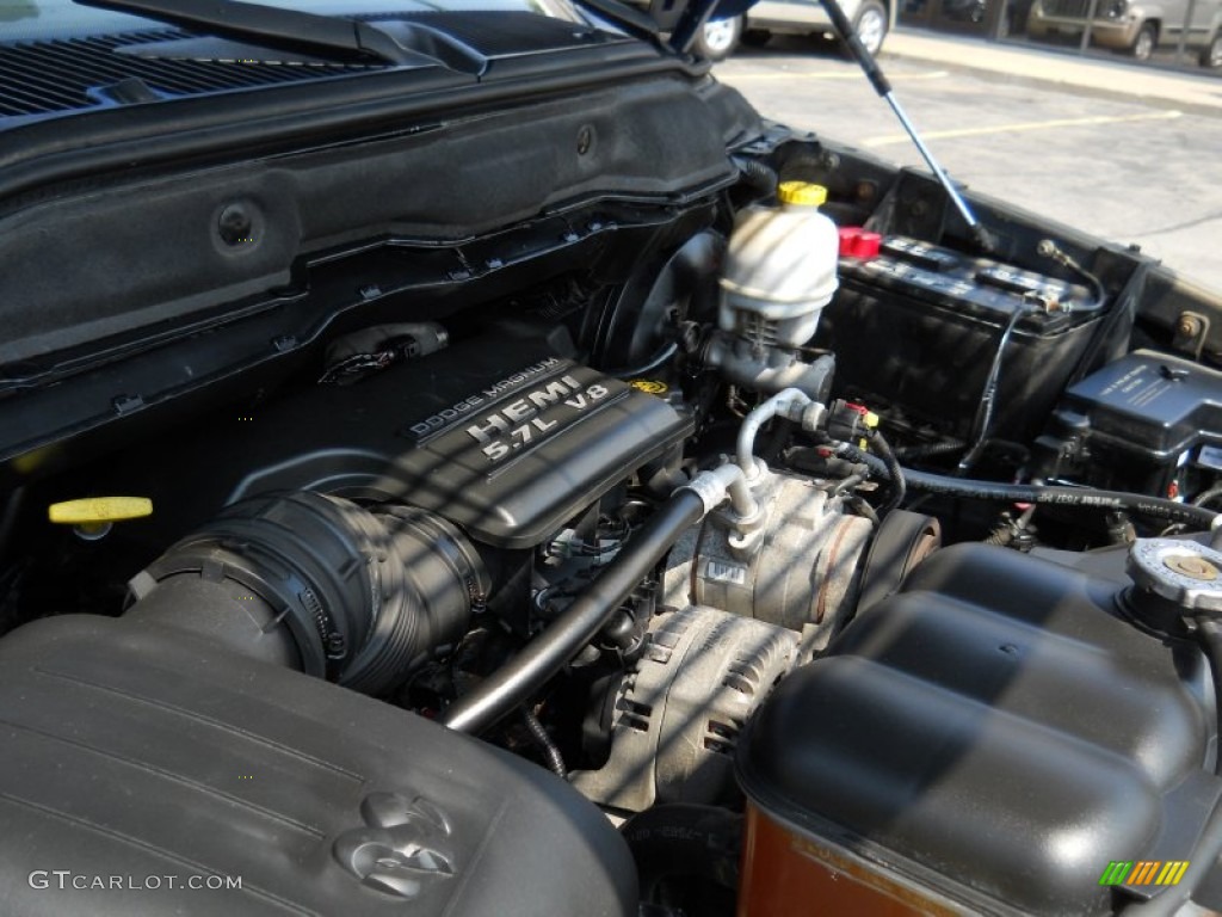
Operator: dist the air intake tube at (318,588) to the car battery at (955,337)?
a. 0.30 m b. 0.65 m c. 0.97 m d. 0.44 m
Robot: c
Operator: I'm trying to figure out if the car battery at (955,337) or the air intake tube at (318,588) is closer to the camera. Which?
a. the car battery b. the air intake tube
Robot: b
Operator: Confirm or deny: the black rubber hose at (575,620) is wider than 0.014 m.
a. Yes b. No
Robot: a
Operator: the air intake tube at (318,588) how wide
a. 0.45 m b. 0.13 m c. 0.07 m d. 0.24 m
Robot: b
